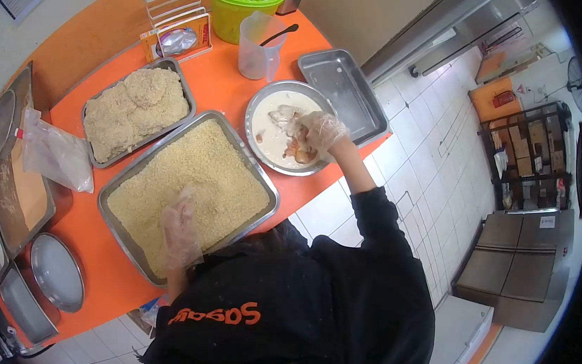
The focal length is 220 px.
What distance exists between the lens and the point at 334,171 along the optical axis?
1.955 feet

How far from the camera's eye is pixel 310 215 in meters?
1.478

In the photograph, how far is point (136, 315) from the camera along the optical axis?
391 mm

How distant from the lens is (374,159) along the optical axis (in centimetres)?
165.9

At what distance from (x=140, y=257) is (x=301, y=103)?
1.844 ft

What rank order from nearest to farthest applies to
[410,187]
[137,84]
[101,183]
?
[137,84] → [101,183] → [410,187]

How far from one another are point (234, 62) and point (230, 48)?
0.160ft

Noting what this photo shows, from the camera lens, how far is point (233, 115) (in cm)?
53.4

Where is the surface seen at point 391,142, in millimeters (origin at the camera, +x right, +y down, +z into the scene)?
(876, -327, 1702)

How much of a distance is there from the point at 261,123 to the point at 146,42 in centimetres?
35.5

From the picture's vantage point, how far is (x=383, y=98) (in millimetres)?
1716

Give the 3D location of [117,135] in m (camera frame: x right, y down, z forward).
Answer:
(-0.381, -0.100, 0.354)

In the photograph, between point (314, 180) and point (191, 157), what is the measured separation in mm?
316

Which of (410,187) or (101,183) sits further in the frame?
(410,187)

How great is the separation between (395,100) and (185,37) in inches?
75.23

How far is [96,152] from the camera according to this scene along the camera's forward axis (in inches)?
13.46

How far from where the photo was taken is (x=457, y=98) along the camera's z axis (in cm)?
236.3

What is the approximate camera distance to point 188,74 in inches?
19.54

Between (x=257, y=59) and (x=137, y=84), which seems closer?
(x=137, y=84)

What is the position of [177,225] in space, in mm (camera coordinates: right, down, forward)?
(-219, 88, 376)

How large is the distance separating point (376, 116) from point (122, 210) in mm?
765

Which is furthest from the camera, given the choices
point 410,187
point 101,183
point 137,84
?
point 410,187

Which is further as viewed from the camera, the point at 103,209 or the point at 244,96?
the point at 244,96
